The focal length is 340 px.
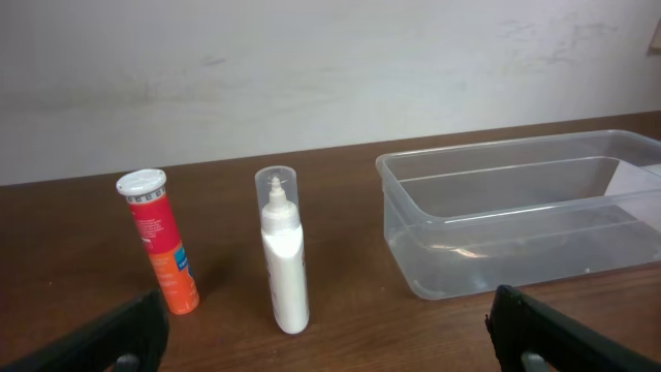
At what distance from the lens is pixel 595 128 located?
69.8cm

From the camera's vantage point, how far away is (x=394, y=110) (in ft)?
2.108

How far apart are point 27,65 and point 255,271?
470mm

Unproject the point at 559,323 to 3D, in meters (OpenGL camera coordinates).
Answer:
(0.048, -0.029, -0.069)

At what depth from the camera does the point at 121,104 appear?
538 millimetres

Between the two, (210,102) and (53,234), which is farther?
(210,102)

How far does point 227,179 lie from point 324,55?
264 millimetres

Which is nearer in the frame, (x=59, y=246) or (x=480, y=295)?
(x=480, y=295)

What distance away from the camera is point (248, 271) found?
36.1 cm

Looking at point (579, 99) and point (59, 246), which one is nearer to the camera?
point (59, 246)

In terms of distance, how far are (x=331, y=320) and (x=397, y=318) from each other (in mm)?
59

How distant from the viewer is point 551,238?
0.959 feet

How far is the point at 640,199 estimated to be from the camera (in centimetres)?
28.3

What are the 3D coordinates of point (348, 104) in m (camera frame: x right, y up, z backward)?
(0.032, 0.151, -0.618)

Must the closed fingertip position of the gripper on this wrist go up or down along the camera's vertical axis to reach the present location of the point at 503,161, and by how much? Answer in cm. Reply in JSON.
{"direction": "up", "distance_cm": 6.3}

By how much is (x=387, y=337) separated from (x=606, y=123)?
749mm

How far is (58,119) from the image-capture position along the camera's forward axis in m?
0.528

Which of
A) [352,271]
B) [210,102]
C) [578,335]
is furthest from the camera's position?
[210,102]

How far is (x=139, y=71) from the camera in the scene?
0.522m

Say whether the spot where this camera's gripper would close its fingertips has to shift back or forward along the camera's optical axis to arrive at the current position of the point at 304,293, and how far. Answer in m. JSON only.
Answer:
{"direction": "forward", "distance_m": 0.177}

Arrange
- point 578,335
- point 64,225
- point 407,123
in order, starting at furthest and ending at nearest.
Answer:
point 407,123 → point 64,225 → point 578,335

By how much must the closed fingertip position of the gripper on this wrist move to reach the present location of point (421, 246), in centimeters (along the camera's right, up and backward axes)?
(7.6, -1.6, -18.3)

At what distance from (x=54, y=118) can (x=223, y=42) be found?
0.295 metres

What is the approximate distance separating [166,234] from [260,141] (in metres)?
0.365

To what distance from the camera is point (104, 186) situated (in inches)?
21.44

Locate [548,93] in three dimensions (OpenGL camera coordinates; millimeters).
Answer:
(459, 197, -700)

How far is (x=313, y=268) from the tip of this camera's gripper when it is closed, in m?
0.273
